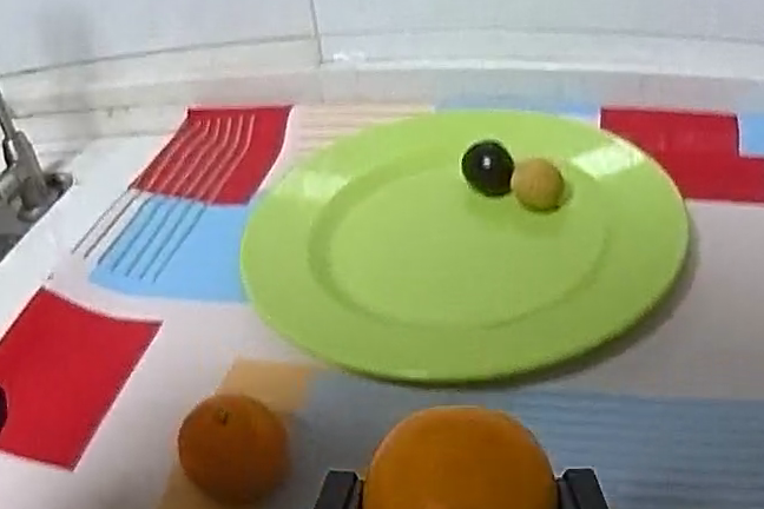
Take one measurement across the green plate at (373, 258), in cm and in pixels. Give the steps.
Real size: about 21.5 cm
Edge pixels: (242, 247), (686, 247)
Apparent size = 686 - 242 = 444 px
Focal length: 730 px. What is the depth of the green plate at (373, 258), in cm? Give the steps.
Depth = focal length * real size / apparent size = 730 * 21.5 / 444 = 35.3 cm
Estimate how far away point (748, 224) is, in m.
0.363
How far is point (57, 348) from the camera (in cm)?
32.6
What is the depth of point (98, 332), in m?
0.337
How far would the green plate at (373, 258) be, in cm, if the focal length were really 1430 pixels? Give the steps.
Depth = focal length * real size / apparent size = 1430 * 21.5 / 444 = 69.2 cm
